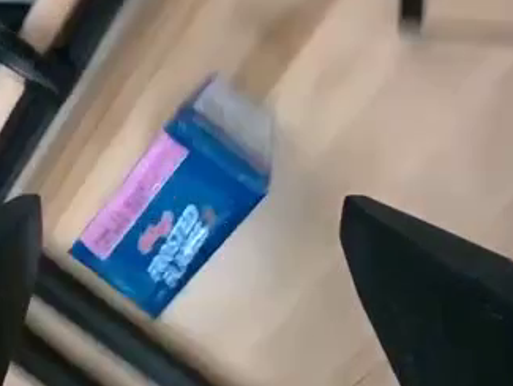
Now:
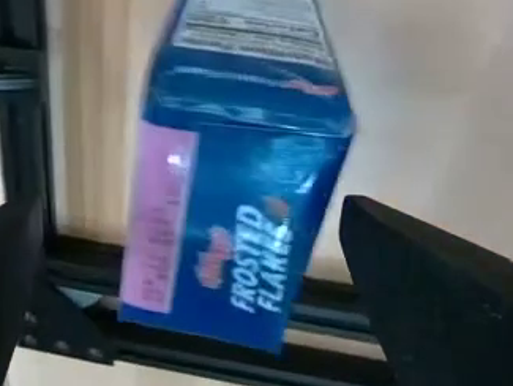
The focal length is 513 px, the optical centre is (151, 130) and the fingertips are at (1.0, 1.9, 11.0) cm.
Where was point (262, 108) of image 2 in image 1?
[227, 159]
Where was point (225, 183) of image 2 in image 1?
[189, 188]
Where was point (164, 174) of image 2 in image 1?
[158, 166]
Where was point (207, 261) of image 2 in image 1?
[150, 233]
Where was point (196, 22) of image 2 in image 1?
[206, 104]
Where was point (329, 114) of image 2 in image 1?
[257, 181]
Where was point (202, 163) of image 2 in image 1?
[181, 171]
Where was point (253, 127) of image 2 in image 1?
[218, 166]
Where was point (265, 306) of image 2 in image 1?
[167, 279]
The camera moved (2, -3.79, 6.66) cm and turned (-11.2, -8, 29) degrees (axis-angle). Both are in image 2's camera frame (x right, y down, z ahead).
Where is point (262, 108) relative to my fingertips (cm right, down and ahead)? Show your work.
In image 1: (227, 159)
Lens distortion: small
Corrected for the turn = (227, 159) rotated by (11.2, 8, -29) degrees = (280, 1)
Parallax in y = 1 − 108 = -107 px
Pixels from centre = 1 − 130 = -129 px
Depth = (focal length × move down − pixels from centre × move ahead) ÷ parallax = (513 × (-3.79) − (-129) × 6.66) ÷ (-107) = (-1944.27 − (-859.14)) ÷ (-107) = -1085.13 ÷ (-107) = 10.1 cm
Right of the camera = (x − centre x) × depth ÷ focal length = (262 − 151) × 10.1 ÷ 513 = 2.2 cm
Down from the camera = (y − centre y) × depth ÷ focal length = (108 − 130) × 10.1 ÷ 513 = -0.4 cm
Offset = (right, down, depth) − fingertips = (2.2, -0.4, 10.1) − (1.0, 1.9, 11.0) = (1.2, -2.3, -0.9) cm
Between the fingers? no
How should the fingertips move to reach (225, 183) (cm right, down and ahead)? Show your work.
In image 1: (189, 188)
Lens distortion: small
Corrected for the turn = (189, 188) rotated by (11.2, 8, -29) degrees = (258, 47)
Parallax in y = 47 − 183 = -136 px
Pixels from centre = 47 − 130 = -83 px
Depth = (focal length × move down − pixels from centre × move ahead) ÷ parallax = (513 × (-3.79) − (-83) × 6.66) ÷ (-136) = (-1944.27 − (-552.78)) ÷ (-136) = -1391.49 ÷ (-136) = 10.2 cm
Right of the camera = (x − centre x) × depth ÷ focal length = (225 − 151) × 10.2 ÷ 513 = 1.5 cm
Down from the camera = (y − centre y) × depth ÷ focal length = (183 − 130) × 10.2 ÷ 513 = 1.1 cm
Offset = (right, down, depth) − fingertips = (1.5, 1.1, 10.2) − (1.0, 1.9, 11.0) = (0.5, -0.8, -0.8) cm
Between the fingers? maybe
